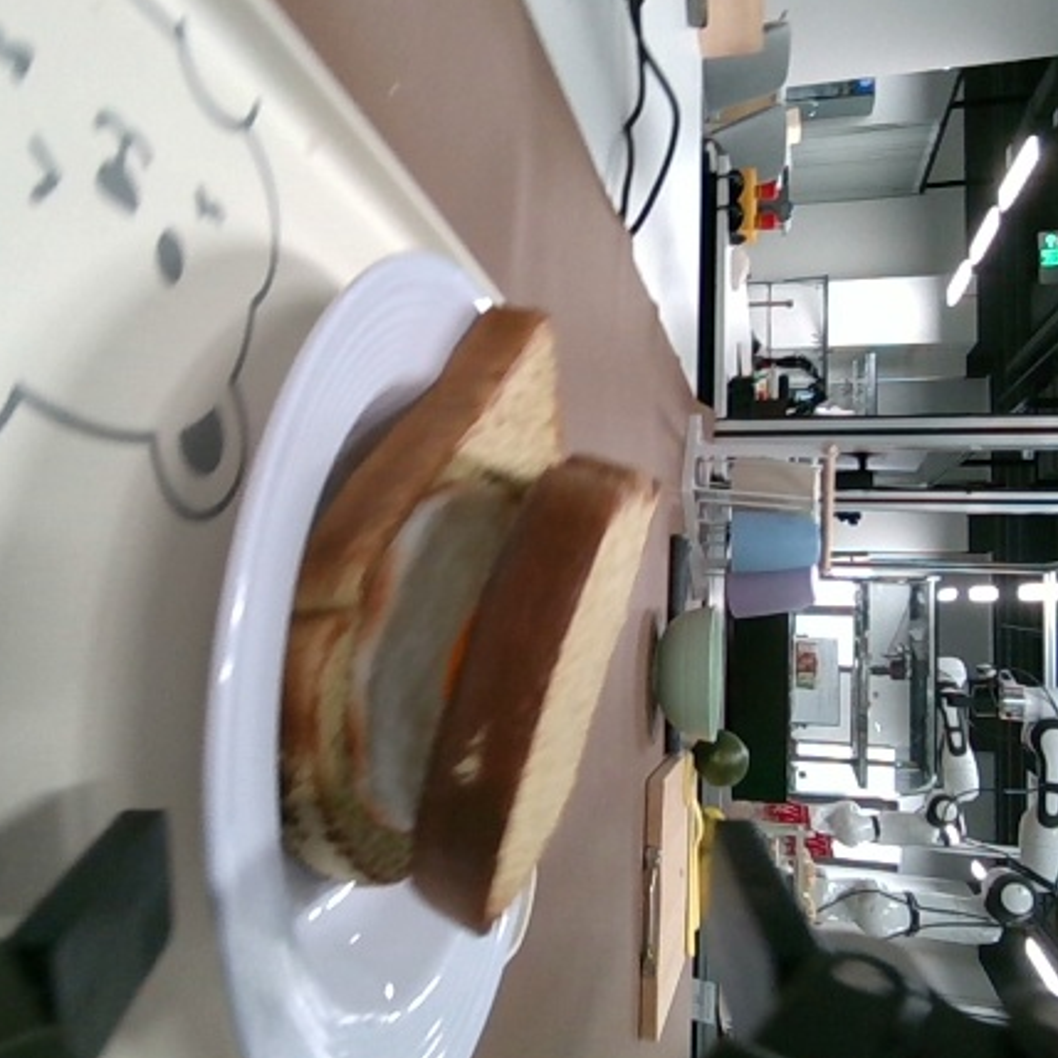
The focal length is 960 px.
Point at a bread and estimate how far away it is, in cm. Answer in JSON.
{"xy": [554, 599], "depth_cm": 18.5}
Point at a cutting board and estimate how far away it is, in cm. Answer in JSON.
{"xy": [666, 940], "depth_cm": 94.2}
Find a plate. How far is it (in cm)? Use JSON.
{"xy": [357, 990], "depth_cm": 24.9}
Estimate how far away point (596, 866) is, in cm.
65.0
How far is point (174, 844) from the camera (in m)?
0.196
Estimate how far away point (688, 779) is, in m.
1.077
